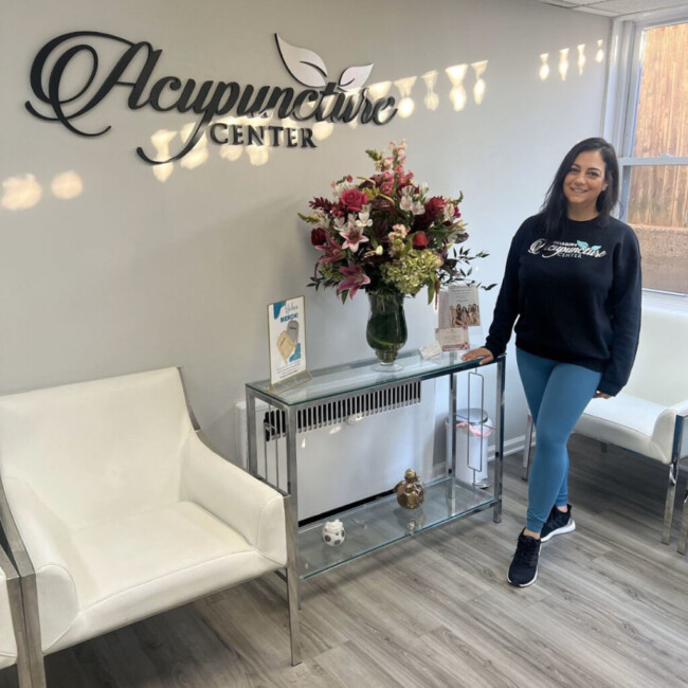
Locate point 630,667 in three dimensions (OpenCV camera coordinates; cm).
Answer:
(88, 100, 223)

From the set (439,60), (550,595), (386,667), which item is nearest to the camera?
(386,667)

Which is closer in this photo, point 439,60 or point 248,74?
point 248,74

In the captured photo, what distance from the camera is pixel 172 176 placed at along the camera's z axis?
249cm

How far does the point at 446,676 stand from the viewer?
2184 mm

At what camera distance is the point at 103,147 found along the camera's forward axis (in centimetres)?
234

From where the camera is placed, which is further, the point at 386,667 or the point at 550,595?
the point at 550,595

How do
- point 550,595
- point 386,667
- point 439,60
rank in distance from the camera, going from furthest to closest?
point 439,60
point 550,595
point 386,667

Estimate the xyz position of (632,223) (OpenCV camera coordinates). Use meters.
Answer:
(1.59, -0.66, 3.99)

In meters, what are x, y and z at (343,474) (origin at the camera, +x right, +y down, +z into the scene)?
(0.00, 0.56, 3.07)

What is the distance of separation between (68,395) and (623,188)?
10.2 feet

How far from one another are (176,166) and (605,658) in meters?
2.14

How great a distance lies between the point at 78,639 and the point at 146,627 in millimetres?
629

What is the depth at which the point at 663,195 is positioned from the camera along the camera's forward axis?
3.81 metres

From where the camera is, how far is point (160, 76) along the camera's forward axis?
239 centimetres

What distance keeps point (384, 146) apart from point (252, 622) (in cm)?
191

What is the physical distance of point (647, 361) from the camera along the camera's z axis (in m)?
3.52

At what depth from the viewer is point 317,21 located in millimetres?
2691

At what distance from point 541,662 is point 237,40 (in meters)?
2.29

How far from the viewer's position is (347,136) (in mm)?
2889

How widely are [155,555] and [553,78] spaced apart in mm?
2871

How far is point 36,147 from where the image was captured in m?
2.22

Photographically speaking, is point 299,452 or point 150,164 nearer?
point 150,164
